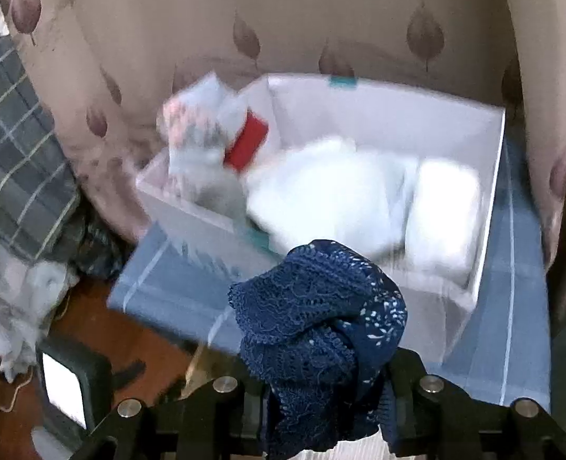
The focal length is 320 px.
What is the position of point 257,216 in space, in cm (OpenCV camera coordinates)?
(-1.9, -1.0, 23.8)

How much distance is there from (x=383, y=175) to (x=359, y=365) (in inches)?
7.83

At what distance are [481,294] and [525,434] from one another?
233mm

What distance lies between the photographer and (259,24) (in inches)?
17.43

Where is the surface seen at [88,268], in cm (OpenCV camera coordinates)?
(-67.8, 12.4, 96.6)

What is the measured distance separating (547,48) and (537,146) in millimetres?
106

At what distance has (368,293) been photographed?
0.09 meters

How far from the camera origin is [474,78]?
369 mm

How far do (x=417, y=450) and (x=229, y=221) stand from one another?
180 mm

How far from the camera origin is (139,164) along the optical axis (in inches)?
26.94

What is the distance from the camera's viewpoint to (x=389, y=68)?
42.2cm

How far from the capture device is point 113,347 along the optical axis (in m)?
0.84

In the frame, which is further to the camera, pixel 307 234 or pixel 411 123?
pixel 411 123

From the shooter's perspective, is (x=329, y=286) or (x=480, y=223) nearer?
(x=329, y=286)

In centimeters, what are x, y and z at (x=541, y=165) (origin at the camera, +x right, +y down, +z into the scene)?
(25.7, -6.9, 24.6)

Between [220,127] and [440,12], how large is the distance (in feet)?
1.02

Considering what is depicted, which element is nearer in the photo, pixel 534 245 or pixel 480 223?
pixel 480 223

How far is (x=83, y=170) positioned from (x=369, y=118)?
0.71 metres

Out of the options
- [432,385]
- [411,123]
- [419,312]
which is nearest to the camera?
[432,385]

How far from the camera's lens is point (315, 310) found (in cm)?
8.2

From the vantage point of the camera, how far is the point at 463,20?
0.30 metres

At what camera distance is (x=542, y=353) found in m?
0.19

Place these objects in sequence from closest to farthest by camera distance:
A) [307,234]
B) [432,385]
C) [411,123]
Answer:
[432,385] → [307,234] → [411,123]
